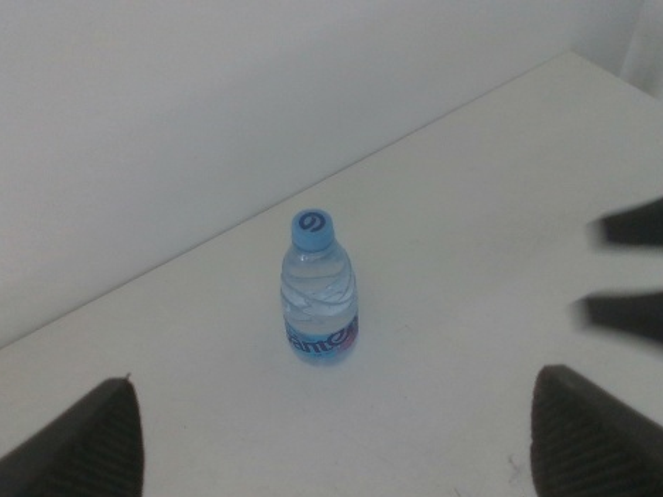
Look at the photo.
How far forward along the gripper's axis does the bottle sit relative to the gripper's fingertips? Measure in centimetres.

35.4 centimeters.

